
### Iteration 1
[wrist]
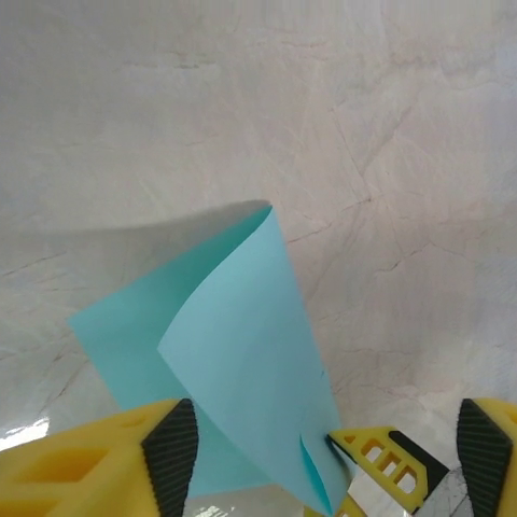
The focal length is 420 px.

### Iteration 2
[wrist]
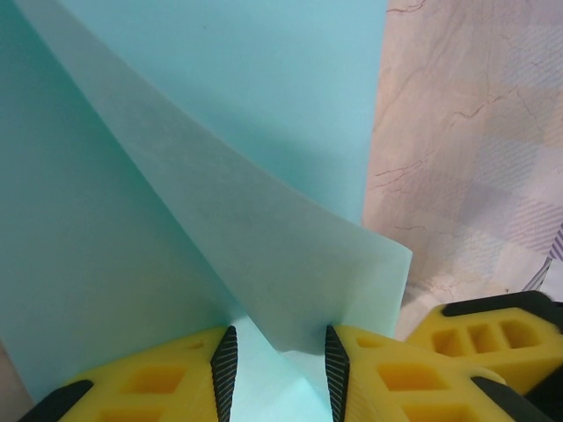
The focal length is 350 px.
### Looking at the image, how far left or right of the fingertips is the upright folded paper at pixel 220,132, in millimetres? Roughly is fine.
left 12

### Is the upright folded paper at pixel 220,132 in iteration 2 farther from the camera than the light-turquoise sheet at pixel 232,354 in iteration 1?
Nope.

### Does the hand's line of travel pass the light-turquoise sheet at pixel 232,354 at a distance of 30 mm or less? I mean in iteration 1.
Nope.


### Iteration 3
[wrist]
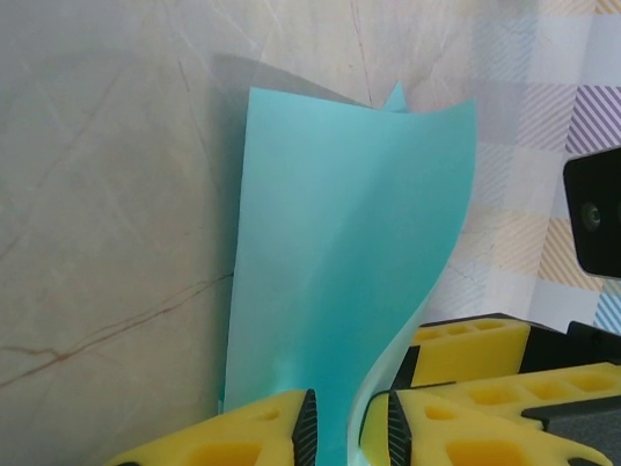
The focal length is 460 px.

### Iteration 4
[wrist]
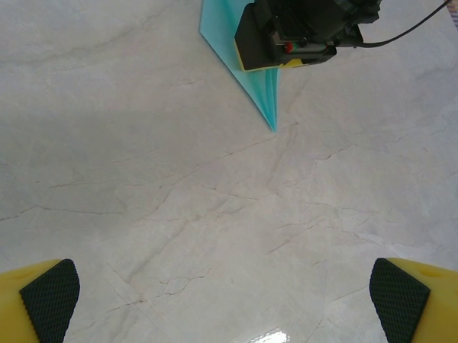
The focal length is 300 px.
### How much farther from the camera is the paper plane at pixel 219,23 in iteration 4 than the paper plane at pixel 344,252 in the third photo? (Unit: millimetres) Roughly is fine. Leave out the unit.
224

